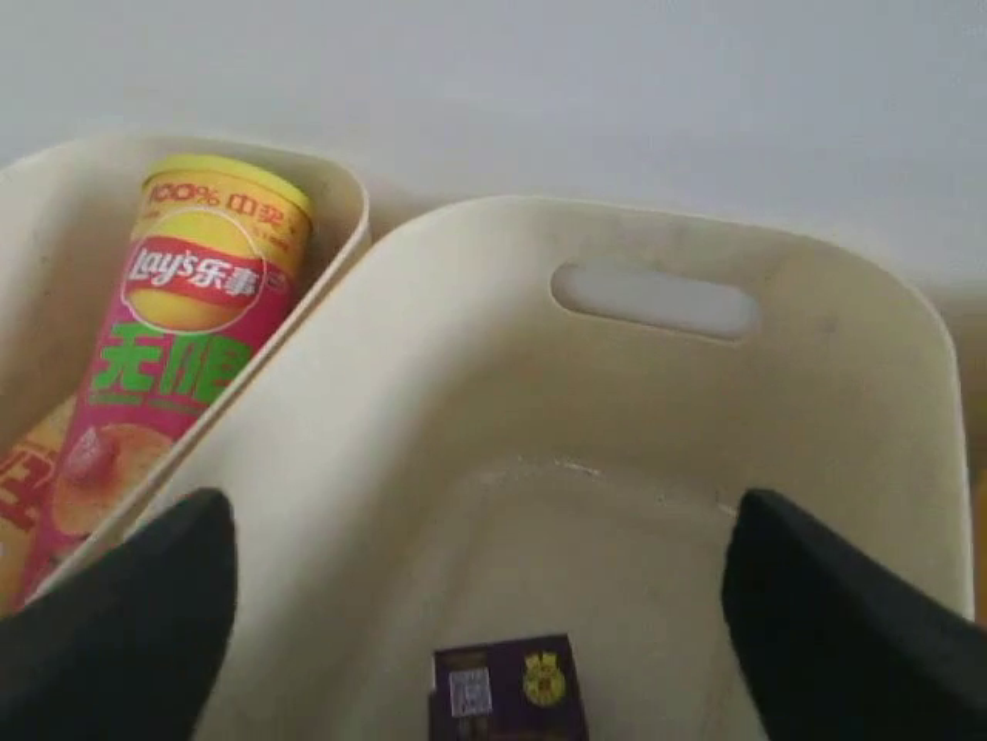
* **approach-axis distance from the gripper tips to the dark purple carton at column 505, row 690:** 3.6 in.
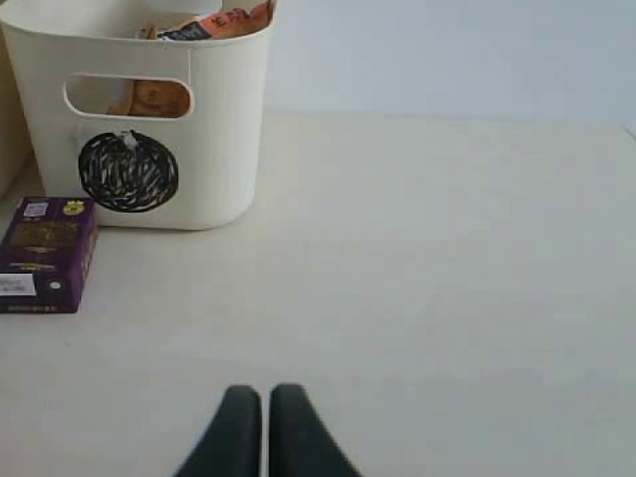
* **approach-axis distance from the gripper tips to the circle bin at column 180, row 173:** 13.0 in.
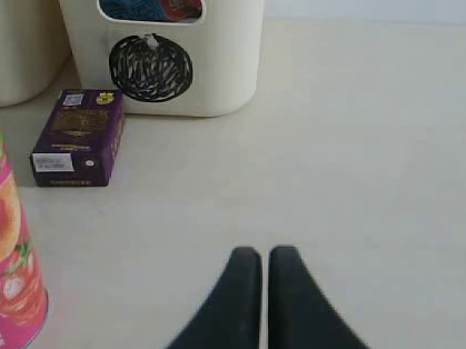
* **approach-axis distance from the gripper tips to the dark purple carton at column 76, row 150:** 10.1 in.
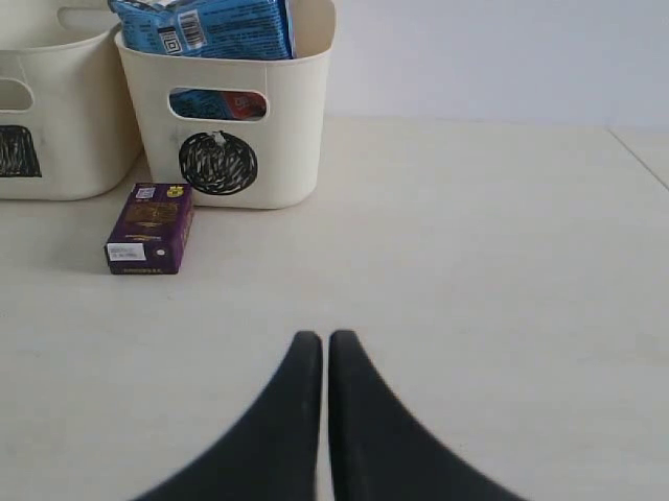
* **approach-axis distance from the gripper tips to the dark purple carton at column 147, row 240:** 10.1 in.
